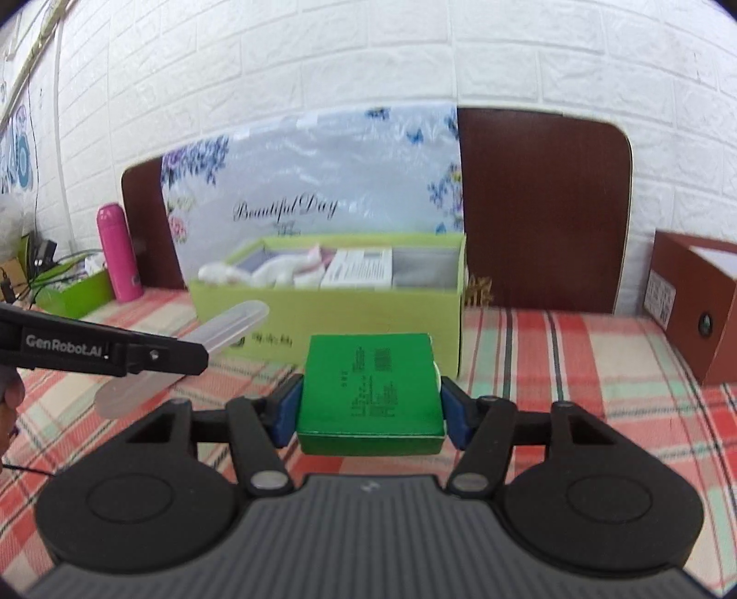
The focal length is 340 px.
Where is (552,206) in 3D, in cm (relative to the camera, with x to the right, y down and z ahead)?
(21.1, -11.0, 34.6)

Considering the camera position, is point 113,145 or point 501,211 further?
point 113,145

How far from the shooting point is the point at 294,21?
34.7 centimetres

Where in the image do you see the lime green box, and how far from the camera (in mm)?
(332, 318), 295 mm

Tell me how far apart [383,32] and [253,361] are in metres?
0.43

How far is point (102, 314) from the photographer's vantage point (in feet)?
1.65

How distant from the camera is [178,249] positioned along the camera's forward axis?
1.776 feet

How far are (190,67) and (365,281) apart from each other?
19.18 inches

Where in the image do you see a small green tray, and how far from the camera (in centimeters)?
[76, 293], 48.4 centimeters

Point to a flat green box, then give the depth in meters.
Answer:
[369,387], 0.127 meters

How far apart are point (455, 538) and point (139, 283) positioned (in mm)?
726

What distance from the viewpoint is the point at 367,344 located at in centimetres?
14.5

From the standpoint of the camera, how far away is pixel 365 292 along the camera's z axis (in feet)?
0.90

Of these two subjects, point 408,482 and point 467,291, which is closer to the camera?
point 408,482

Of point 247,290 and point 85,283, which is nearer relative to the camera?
point 247,290

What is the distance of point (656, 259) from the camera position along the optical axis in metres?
0.32

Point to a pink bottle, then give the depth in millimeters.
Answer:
[118, 251], 529 millimeters

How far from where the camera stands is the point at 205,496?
4.8 centimetres

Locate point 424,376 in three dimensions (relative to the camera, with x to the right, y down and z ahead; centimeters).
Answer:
(2.1, 2.9, 13.0)

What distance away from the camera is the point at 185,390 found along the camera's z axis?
31.2 cm

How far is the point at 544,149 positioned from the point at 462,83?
12.5cm
